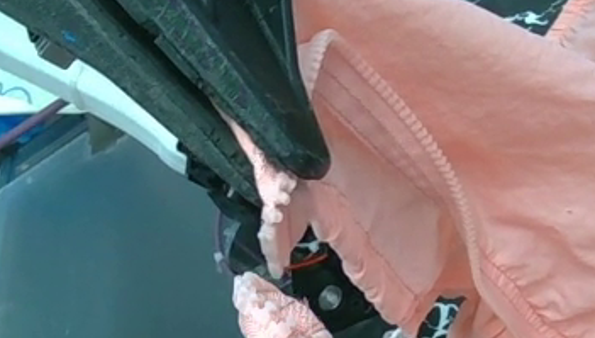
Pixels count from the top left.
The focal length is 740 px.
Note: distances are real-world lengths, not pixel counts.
Question: Measure the point at (104, 206) to the point at (548, 247), straight line. Tell me briefly.
Answer: Close to 0.577 metres.

Question: Measure the point at (95, 58) to the point at (38, 214), straight line. Tell me briefly.
Answer: Close to 0.791 metres.

Question: Measure the point at (172, 231) to the point at (583, 330), straight line. Tell me briefly.
Answer: Close to 0.439 metres.

